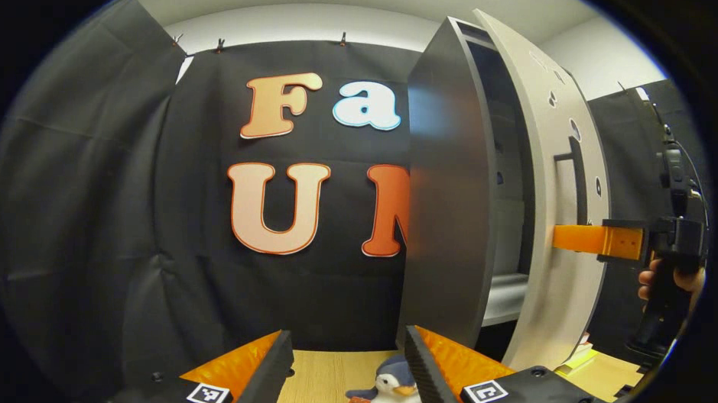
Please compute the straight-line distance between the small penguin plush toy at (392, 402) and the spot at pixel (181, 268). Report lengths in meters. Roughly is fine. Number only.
0.72
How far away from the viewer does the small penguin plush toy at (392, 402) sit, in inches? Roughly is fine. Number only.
12
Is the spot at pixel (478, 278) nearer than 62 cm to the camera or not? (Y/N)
Y
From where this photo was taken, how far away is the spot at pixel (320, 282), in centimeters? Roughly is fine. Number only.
69
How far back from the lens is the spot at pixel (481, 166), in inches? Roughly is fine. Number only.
12
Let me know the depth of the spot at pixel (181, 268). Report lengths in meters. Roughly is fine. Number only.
0.61
